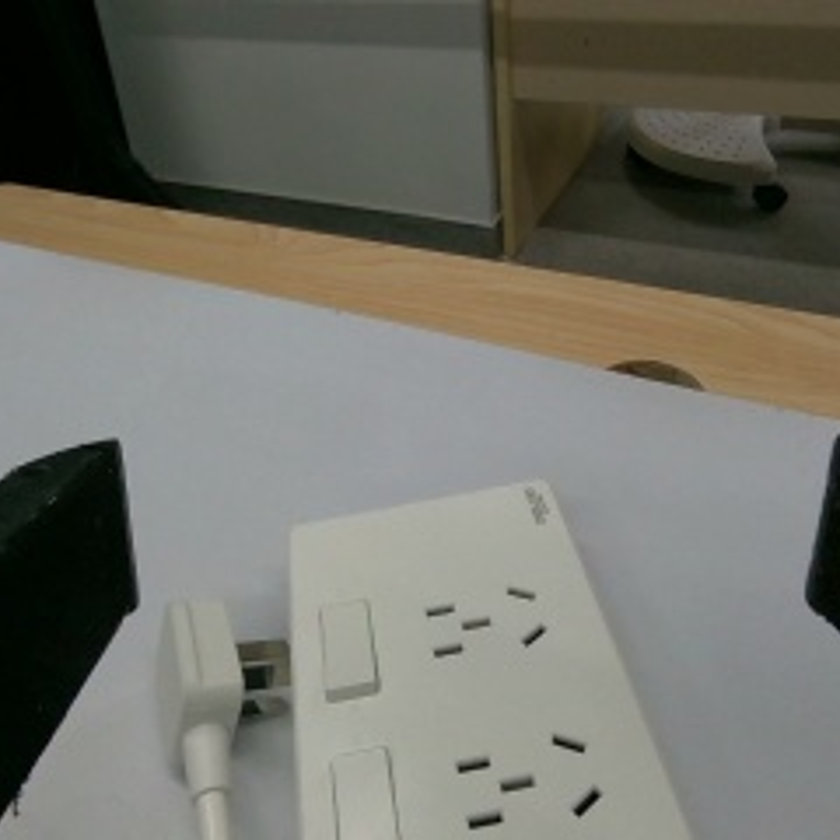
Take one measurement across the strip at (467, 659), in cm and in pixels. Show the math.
True size: about 8.6 cm
Edge pixels: (292, 659), (621, 659)
Size in pixels = 621 - 292 = 329 px
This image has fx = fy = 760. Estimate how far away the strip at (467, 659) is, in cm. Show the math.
Distance = focal length * true size / size in pixels = 760 * 8.6 / 329 = 19.9 cm
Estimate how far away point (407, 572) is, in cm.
22.3
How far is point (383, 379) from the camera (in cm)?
33.0
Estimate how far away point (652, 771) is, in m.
0.173
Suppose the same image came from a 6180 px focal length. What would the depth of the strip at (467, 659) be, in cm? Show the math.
Distance = focal length * true size / size in pixels = 6180 * 8.6 / 329 = 161.5 cm
